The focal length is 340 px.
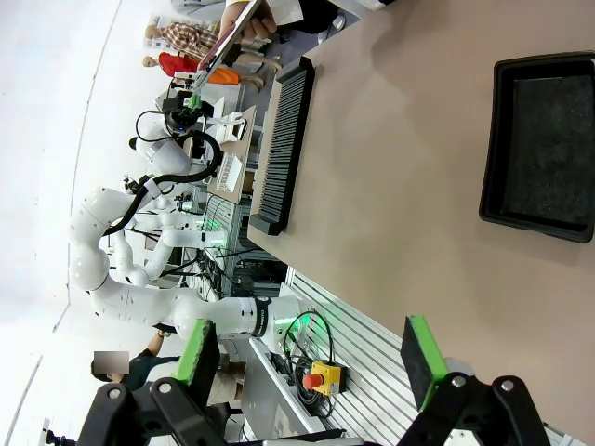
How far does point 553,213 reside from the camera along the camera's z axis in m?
0.264

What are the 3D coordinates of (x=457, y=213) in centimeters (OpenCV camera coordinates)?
(20.2, -2.1, 39.1)

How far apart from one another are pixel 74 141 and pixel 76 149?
0.387 feet

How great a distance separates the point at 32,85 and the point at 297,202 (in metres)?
5.167

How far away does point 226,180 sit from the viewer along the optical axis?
2152 mm

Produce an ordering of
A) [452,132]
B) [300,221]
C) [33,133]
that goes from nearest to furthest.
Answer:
[452,132]
[300,221]
[33,133]

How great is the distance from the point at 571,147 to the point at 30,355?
15.245ft

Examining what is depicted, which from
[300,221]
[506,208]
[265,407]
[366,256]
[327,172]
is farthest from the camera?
[265,407]

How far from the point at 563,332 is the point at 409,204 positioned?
0.289 meters

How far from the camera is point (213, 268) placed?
2.173m

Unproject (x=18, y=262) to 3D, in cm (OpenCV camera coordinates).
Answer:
(-439.3, 51.7, 388.9)

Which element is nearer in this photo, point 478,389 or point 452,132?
point 478,389

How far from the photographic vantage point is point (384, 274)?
1.678 feet

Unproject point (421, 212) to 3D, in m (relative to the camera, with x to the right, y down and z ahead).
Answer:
(0.174, -0.024, 0.452)

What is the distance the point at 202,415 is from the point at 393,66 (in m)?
0.597

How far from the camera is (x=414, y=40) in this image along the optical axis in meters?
0.482

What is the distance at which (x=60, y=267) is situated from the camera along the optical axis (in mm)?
4339

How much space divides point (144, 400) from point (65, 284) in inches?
227.23

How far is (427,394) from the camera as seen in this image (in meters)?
0.100

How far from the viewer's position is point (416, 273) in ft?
1.463

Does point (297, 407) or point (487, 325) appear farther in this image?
point (297, 407)

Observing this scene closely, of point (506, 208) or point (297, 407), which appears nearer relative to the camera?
point (506, 208)

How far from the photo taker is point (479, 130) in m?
0.367
